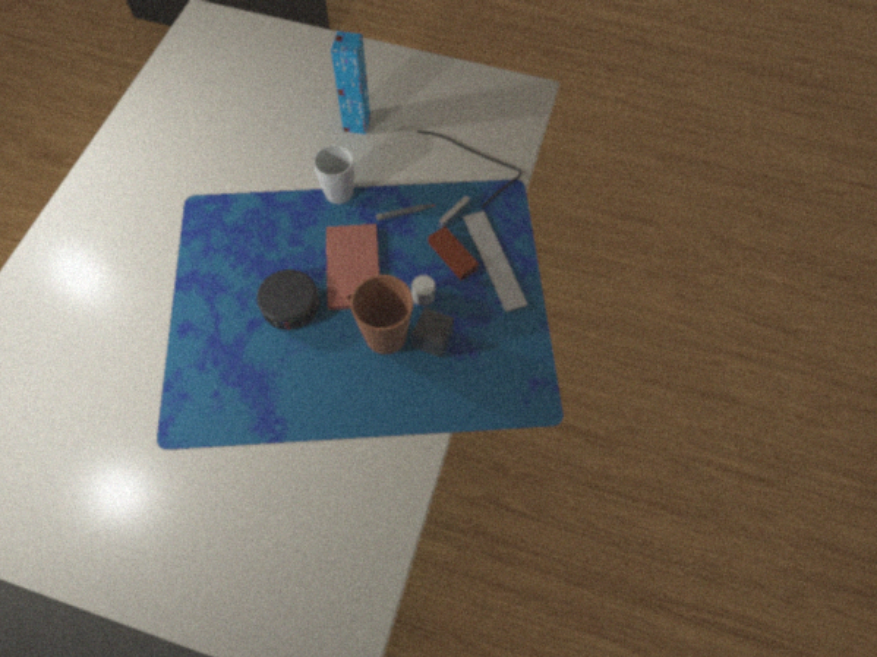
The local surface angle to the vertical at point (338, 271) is 90°.
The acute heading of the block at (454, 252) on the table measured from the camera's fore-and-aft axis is 39°.
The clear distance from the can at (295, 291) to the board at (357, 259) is 0.012 metres.
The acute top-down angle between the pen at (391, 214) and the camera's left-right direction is 16°.
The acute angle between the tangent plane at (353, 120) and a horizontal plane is 90°.
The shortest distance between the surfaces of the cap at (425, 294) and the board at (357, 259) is 0.047 metres.
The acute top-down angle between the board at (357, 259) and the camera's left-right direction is 85°.
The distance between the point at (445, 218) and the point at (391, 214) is 0.085 metres.
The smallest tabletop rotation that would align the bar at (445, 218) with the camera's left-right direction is 49°.
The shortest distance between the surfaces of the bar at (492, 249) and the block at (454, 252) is 0.013 metres.
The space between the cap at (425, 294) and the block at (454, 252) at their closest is 0.045 metres.
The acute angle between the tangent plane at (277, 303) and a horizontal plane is 0°.
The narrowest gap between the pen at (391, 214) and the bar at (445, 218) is 0.029 metres.
